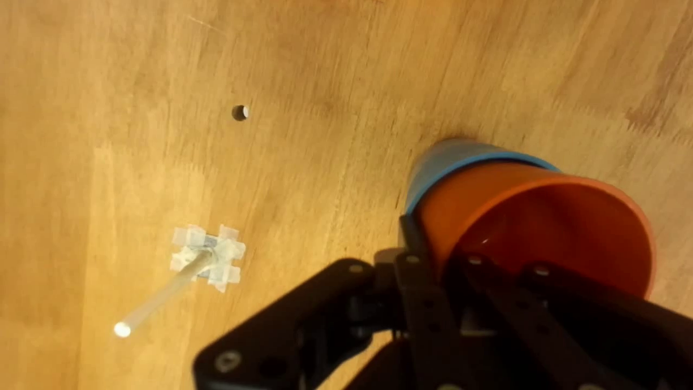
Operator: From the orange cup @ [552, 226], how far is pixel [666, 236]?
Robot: 13.4 centimetres
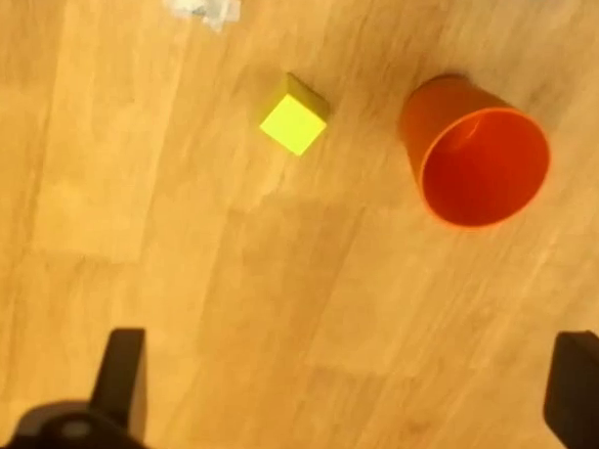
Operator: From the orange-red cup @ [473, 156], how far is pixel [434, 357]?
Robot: 19.3 centimetres
